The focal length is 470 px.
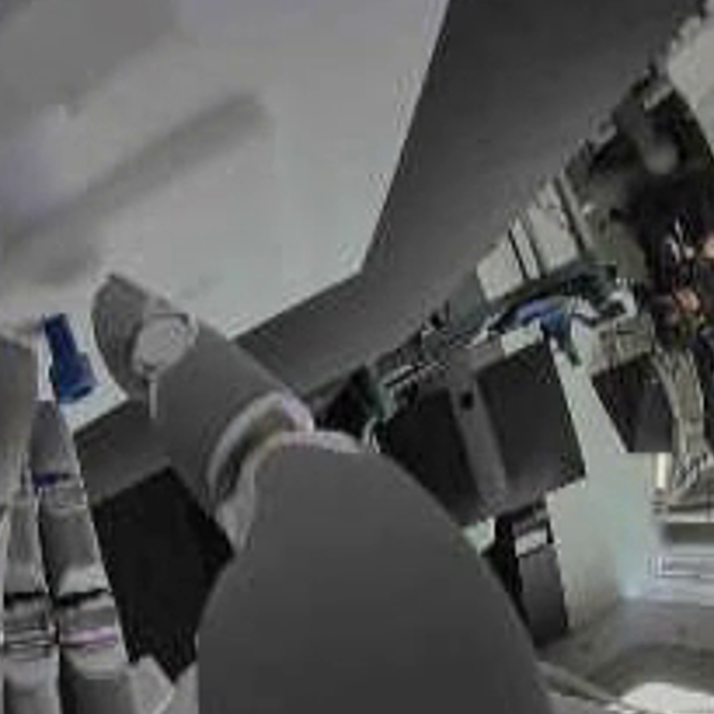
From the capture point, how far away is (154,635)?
1.600 m

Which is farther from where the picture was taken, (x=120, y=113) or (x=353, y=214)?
(x=353, y=214)

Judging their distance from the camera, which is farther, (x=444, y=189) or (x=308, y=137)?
(x=444, y=189)

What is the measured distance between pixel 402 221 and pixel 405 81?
0.376ft

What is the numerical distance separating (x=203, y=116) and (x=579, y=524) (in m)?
3.932

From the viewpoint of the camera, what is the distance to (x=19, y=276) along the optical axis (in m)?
0.093

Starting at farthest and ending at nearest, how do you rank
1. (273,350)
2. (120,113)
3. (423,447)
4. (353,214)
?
1. (423,447)
2. (273,350)
3. (353,214)
4. (120,113)

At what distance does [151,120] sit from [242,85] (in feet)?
0.069

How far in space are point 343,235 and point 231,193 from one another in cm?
9.0

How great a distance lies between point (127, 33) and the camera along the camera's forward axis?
7.0cm

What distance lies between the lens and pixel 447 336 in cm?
122.3

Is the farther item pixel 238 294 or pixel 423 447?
pixel 423 447

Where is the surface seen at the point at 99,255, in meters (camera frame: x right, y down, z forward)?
(-0.063, -0.024, 0.108)

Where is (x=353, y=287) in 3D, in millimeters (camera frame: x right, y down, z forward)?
(-1, -36, 316)

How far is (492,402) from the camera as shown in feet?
4.233

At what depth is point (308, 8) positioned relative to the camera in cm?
9.3

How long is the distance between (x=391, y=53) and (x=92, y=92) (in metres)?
0.077

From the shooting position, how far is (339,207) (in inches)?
7.32

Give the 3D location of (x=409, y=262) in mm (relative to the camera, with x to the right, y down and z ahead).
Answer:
(36, -50, 329)

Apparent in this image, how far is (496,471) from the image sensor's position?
127.0 cm

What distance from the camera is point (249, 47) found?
9.2 cm

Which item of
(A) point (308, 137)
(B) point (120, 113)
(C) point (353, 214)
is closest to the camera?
(B) point (120, 113)

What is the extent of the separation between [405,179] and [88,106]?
0.489 feet
